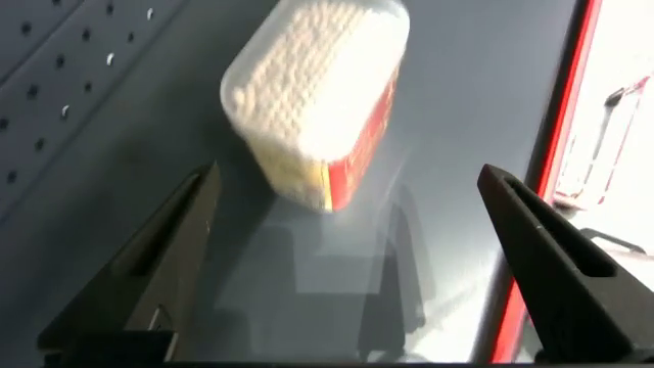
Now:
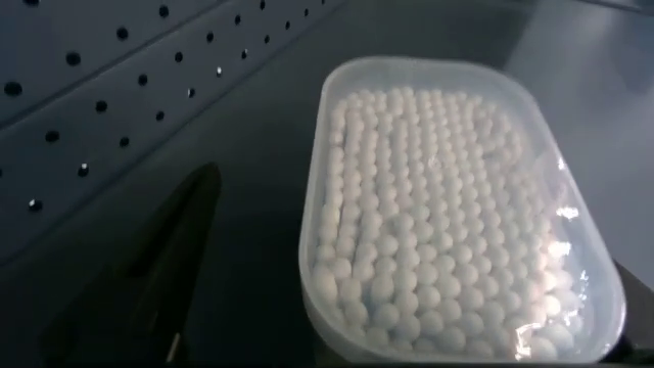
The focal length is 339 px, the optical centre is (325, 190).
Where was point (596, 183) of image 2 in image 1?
[463, 43]
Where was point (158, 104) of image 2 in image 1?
[128, 28]
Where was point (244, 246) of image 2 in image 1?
[214, 125]
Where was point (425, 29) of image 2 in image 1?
out of view
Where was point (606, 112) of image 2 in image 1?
out of view
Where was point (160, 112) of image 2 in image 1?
[131, 34]
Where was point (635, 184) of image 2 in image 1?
[490, 40]
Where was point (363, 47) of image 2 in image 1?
out of view
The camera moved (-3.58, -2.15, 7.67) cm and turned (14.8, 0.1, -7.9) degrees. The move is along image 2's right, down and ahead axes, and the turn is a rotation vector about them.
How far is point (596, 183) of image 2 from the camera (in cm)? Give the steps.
Match in image 1: (463, 43)
Lens distortion: small
Without the rotation = (463, 43) rotated by (-14.8, -0.1, 7.9) degrees = (465, 157)
Parallax in x = 465 - 596 = -131 px
Pixels from centre = 465 - 325 = 140 px
Depth = (focal length · move right - pixels from centre · move ahead) / parallax = (339 · (-3.58) - 140 · 7.67) / (-131) = (-1213.62 - 1073.8) / (-131) = -2287.42 / (-131) = 17.5 cm
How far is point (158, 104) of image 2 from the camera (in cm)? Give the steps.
Match in image 1: (128, 28)
Lens distortion: small
Without the rotation = (128, 28) rotated by (-14.8, -0.1, 7.9) degrees = (161, 103)
Parallax in x = 161 - 158 = 3 px, too small to triangulate
Depth by eye ≈ 18.9 cm
